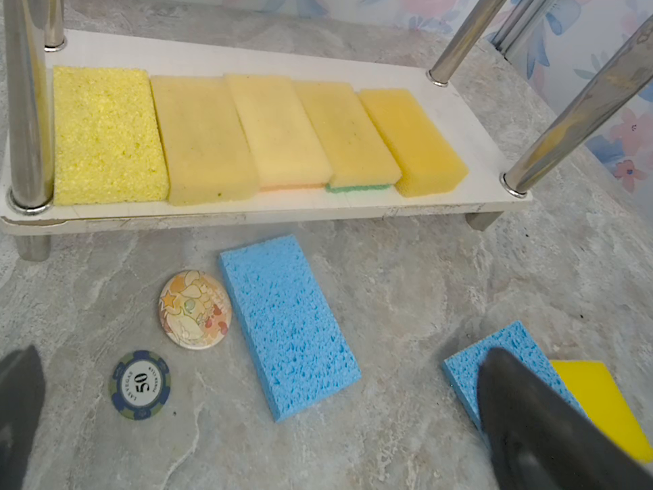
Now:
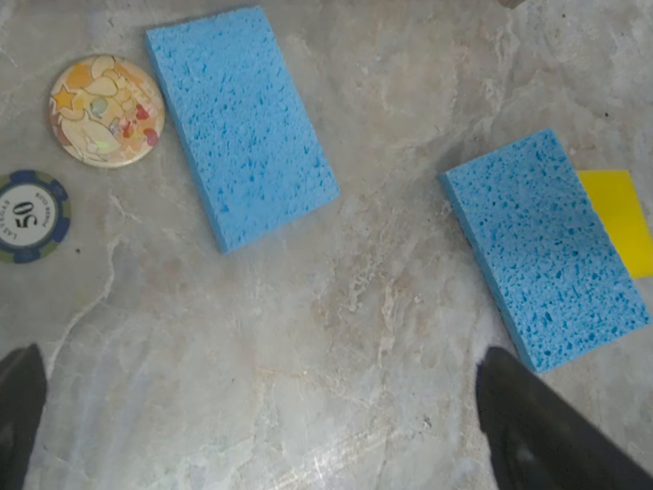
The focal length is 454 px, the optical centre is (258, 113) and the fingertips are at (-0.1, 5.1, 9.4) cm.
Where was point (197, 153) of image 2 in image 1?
[256, 338]
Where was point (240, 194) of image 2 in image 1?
[287, 371]
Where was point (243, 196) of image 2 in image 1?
[289, 373]
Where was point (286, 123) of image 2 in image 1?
[317, 318]
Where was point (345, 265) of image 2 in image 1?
[372, 438]
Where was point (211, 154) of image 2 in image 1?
[265, 340]
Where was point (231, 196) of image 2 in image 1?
[281, 372]
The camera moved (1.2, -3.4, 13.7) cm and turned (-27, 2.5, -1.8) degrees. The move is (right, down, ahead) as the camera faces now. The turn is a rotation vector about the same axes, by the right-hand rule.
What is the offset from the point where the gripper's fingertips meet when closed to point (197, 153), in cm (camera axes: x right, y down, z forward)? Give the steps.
Same point in image 1: (256, 338)
Lens distortion: small, but non-square pixels can throw off triangulation
Depth by eye ≈ 23.9 cm
Right of the camera = (x − centre x) × depth / focal length = (197 − 258) × 23.9 / 454 = -3.2 cm
Down from the camera = (y − centre y) × depth / focal length = (153 − 113) × 23.9 / 454 = 2.1 cm
From the fingertips = (right, down, depth) − fingertips = (-3.2, 2.1, 23.9) − (-0.1, 5.1, 9.4) = (-3.1, -3.0, 14.5) cm
Between the fingers? no
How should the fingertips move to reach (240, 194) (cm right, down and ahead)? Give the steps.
Same point in image 1: (287, 371)
Lens distortion: small, but non-square pixels can throw off triangulation
Depth by eye ≈ 24.1 cm
Right of the camera ≈ -1.0 cm
Down from the camera ≈ 4.1 cm
From the fingertips = (right, down, depth) − fingertips = (-1.0, 4.1, 24.1) − (-0.1, 5.1, 9.4) = (-0.9, -1.0, 14.7) cm
Between the fingers? no
